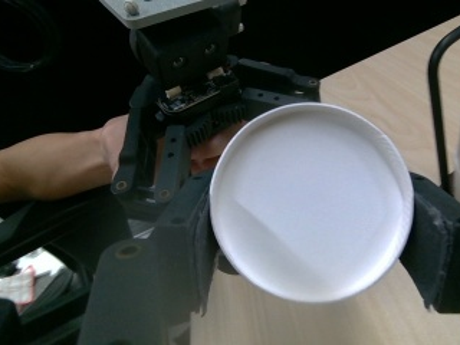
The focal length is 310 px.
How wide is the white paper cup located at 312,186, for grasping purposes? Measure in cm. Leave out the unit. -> 5.2
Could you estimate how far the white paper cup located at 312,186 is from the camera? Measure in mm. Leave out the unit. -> 84
